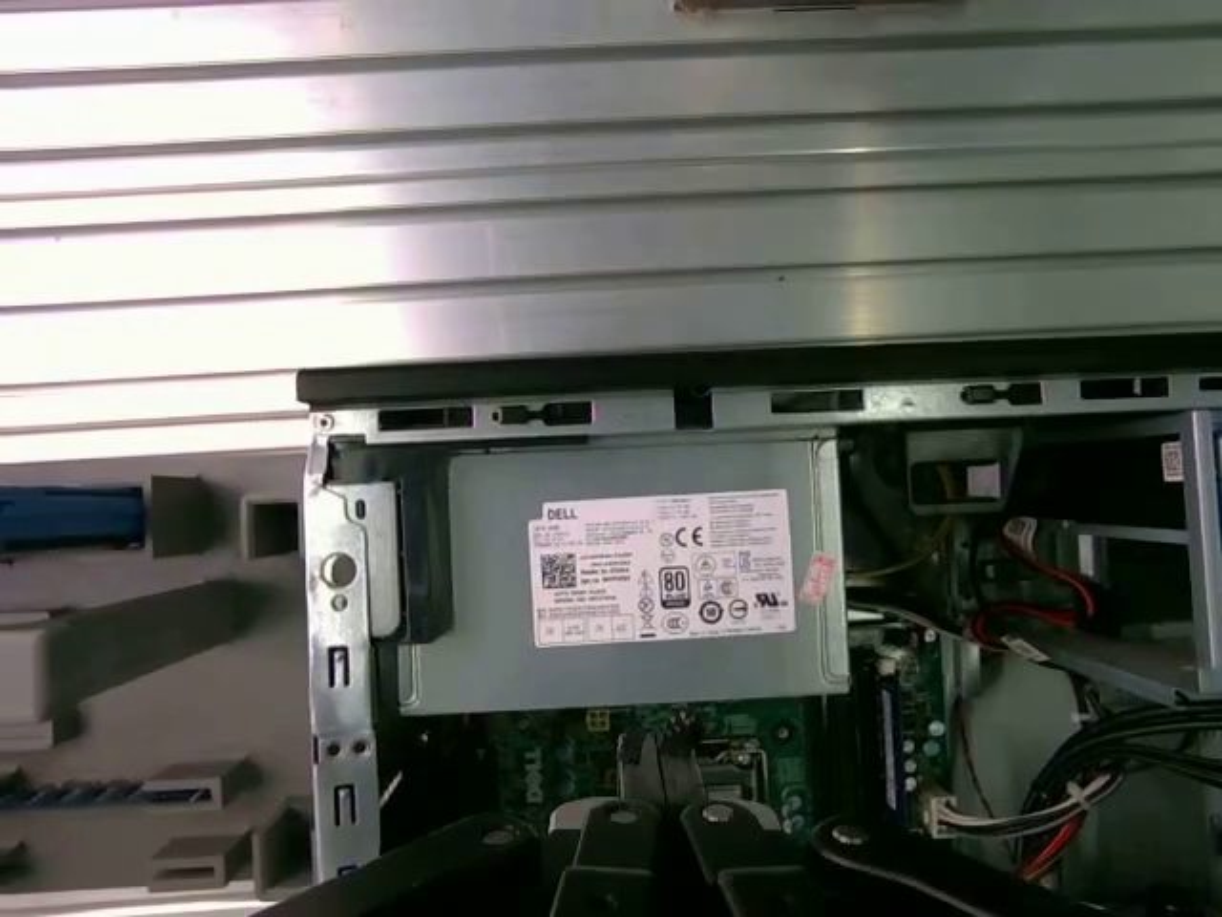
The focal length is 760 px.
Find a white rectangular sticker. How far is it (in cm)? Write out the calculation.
Location: (694, 564)
Edge pixels: (531, 575), (790, 560)
Apparent size = √((790 − 531)² + (575 − 560)²) = 259 px
Actual size ≈ 7.7 cm
Depth = focal length × actual size ÷ apparent size = 760 × 7.7 ÷ 259 = 22.6 cm
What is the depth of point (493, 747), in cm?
35.7
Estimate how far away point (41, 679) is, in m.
0.231
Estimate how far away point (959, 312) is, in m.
0.387
